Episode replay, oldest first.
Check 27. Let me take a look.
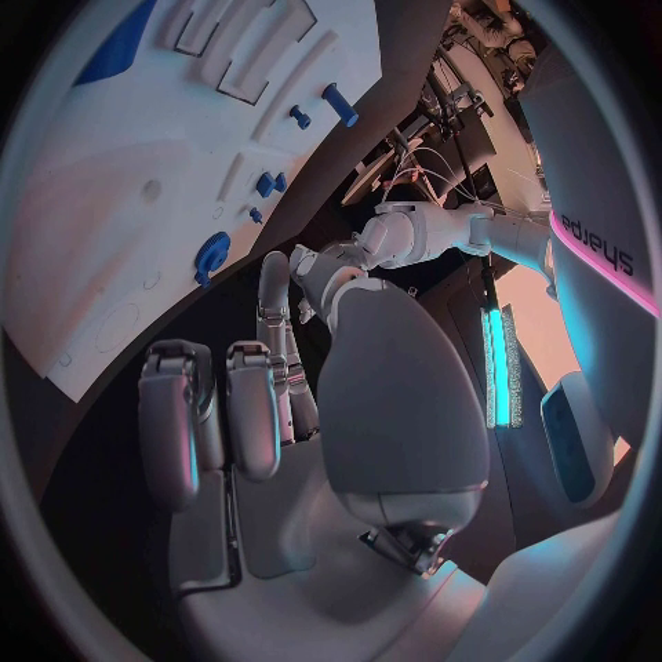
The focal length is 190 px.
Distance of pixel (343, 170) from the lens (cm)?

Around 50.0 cm

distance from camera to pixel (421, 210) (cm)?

Around 33.1 cm

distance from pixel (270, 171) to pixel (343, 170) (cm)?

Around 40.3 cm

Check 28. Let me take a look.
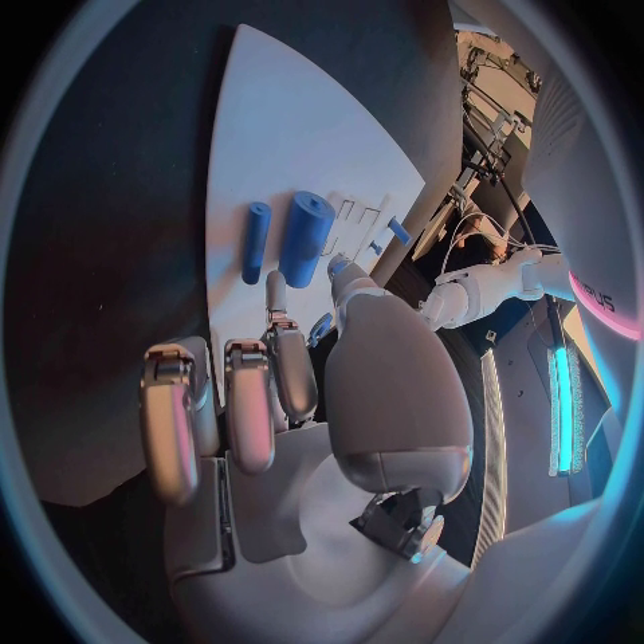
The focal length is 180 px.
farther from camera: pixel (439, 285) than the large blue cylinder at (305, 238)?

Yes

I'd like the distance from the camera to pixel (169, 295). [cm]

Around 10.2 cm

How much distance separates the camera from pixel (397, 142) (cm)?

Around 15.3 cm

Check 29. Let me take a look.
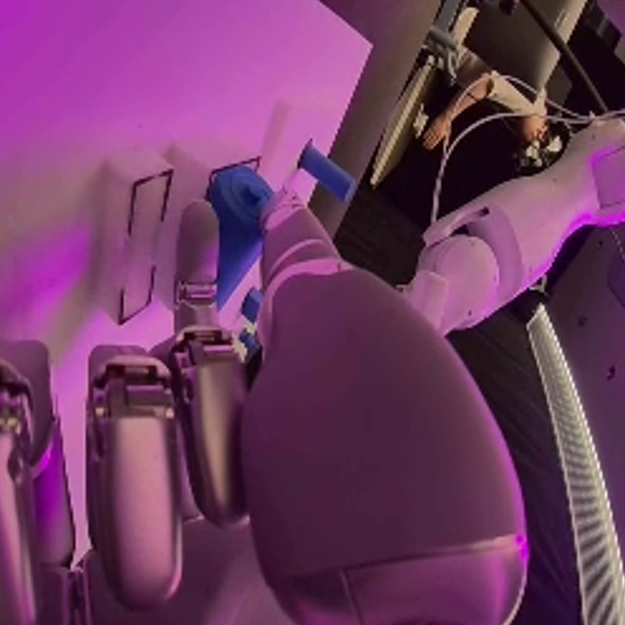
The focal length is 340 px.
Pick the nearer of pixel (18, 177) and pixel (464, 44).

Pixel (18, 177)

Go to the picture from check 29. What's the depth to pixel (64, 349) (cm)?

Around 11.0 cm

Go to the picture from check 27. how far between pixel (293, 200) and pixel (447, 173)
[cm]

Around 134.8 cm

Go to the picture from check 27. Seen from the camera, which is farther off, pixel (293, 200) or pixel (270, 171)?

Pixel (293, 200)

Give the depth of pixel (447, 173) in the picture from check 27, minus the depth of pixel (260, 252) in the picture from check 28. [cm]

89.2 cm

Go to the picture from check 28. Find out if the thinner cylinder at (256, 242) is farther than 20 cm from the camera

No

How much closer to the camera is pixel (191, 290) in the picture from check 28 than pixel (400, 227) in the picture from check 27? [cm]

20.7 cm

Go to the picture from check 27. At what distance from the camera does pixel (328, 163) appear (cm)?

Around 36.3 cm

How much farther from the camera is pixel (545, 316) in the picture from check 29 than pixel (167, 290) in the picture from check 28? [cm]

262.6 cm

